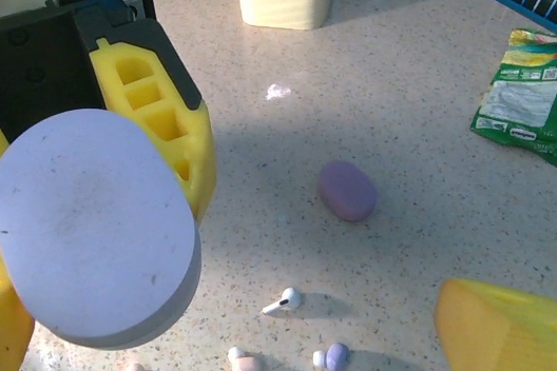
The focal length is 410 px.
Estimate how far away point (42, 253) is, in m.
0.084
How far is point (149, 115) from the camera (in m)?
0.121
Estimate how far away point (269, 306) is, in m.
0.333
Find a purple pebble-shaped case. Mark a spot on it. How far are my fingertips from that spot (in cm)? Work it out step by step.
Where the fingertips would meet: at (233, 301), depth ≈ 9.3 cm
Purple pebble-shaped case: at (347, 190), depth ≈ 37.3 cm
Ahead = object depth - fingertip depth = 37.3 - 9.3 = 28.0 cm
Right of the fingertips ≈ 10.7 cm
Down from the fingertips ≈ 0.3 cm
Straight-line distance = √(ahead² + right² + down²) = √(28.0² + 10.7² + 0.3²) = 30.0 cm
